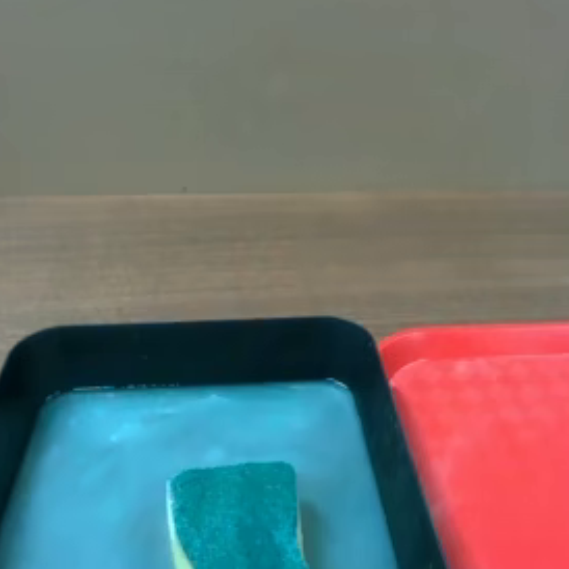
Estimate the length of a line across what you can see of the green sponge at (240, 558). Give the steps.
Physical span ≈ 4.7 cm
Opposite edges: (176, 566), (300, 551)
Span in pixels = √((300 − 176)² + (566 − 551)²) = 125 px
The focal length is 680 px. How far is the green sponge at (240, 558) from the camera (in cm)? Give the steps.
Distance from the camera = focal length × physical span / span in pixels = 680 × 4.7 / 125 = 25.6 cm
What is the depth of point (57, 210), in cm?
58.6
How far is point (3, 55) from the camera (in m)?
0.557
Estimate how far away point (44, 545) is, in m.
0.286
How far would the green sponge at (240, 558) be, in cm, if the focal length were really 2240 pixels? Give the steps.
Distance from the camera = focal length × physical span / span in pixels = 2240 × 4.7 / 125 = 84.2 cm
